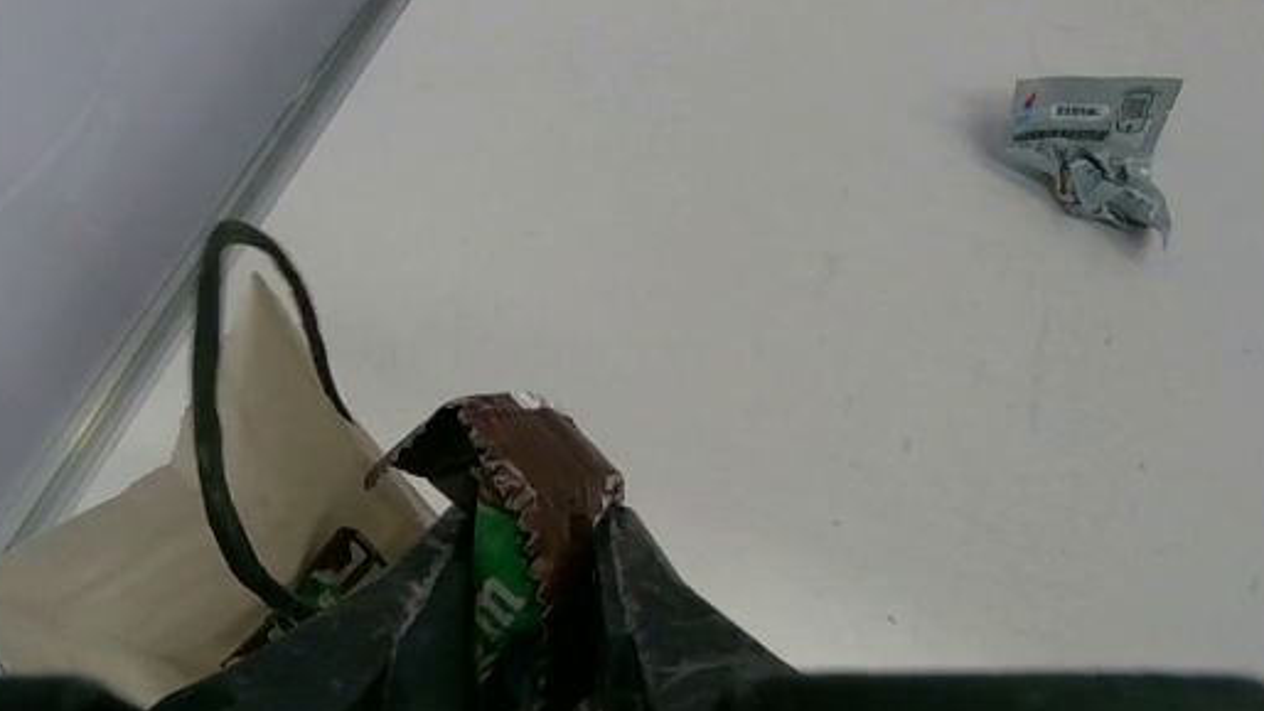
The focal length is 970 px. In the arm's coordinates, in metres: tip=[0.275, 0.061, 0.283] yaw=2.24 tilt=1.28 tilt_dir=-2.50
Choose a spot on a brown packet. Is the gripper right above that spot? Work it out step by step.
Brown packet: at (520, 471)
Going straight down, the gripper lands at: (539, 526)
Error right in the picture ≈ -0.003 m
Error up in the picture ≈ 0.002 m
Picture right, in the arm's axes = (cos(yaw), sin(yaw)) = (cos(2.24), sin(2.24)) = (-0.620, 0.784)
Picture up, in the arm's axes = (-sin(yaw), cos(yaw)) = (-0.784, -0.620)
Move = error right · picture right + error up · picture up = -0.003 · (-0.620, 0.784) + 0.002 · (-0.784, -0.620) = (0.000, -0.004) m
Target = tip + move = (0.275, 0.061) + (0.000, -0.004) = (0.275, 0.057) m
Length of the move = √(0.000² + (-0.004)²) = 0.004 m
Lined up (within 0.02 m)? 0.004 < 0.02, so yes
